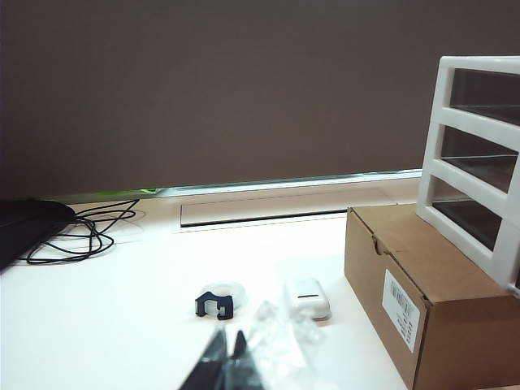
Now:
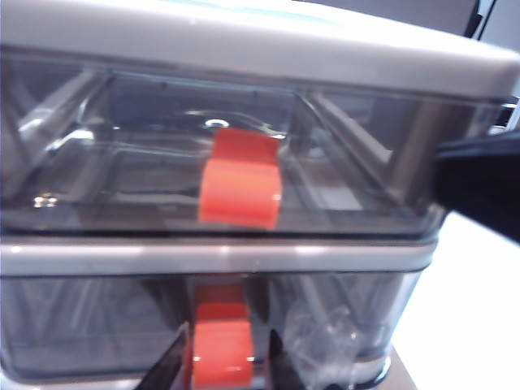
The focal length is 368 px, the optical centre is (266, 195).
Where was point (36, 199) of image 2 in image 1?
out of view
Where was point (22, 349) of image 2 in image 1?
out of view
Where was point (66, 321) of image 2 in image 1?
out of view
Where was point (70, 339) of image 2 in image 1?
out of view
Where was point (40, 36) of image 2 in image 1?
out of view
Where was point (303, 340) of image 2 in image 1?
out of view
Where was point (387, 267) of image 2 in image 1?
out of view
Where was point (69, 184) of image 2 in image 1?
out of view
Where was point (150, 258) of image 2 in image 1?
out of view
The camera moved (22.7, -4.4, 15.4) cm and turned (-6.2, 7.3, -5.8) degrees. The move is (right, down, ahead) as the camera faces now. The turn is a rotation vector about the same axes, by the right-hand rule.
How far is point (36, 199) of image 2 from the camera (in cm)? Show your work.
In image 1: out of view, so can't triangulate
Estimated depth: about 8.5 cm
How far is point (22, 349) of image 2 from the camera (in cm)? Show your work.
In image 1: out of view, so can't triangulate
Estimated depth: about 10.5 cm
